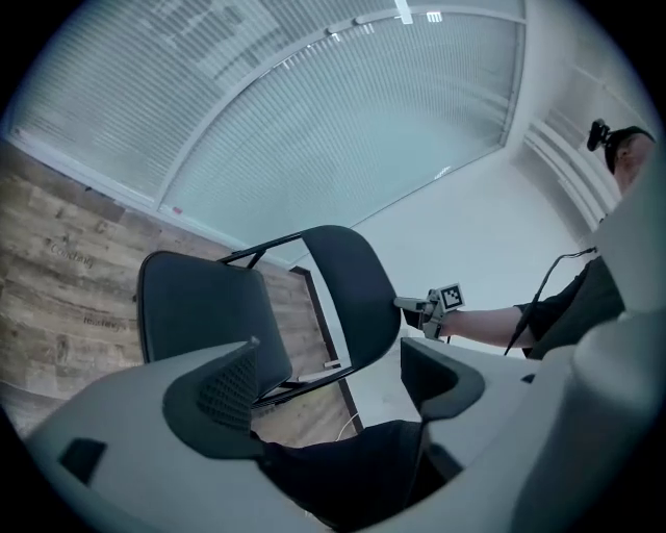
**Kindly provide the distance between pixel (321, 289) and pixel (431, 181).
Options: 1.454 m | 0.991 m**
1.454 m

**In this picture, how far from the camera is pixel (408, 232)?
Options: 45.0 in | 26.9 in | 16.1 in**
45.0 in

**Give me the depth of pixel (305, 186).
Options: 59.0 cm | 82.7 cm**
82.7 cm

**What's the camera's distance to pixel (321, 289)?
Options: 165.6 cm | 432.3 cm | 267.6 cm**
165.6 cm

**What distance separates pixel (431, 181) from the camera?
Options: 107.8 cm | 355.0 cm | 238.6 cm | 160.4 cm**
107.8 cm

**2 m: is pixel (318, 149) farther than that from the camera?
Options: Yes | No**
No

